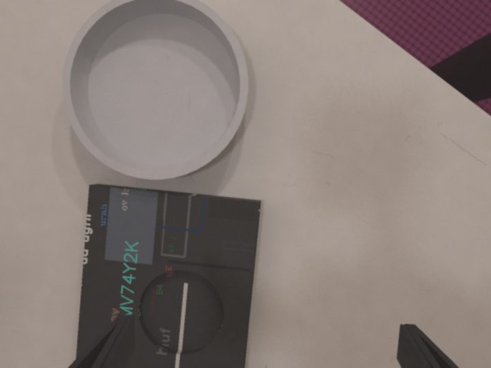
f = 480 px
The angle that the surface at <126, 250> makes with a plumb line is 90°.
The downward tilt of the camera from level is 85°.
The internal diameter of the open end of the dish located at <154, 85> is 6.8 cm.
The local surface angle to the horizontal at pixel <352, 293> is 0°.
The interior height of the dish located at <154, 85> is 1.3 cm.
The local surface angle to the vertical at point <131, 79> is 90°.
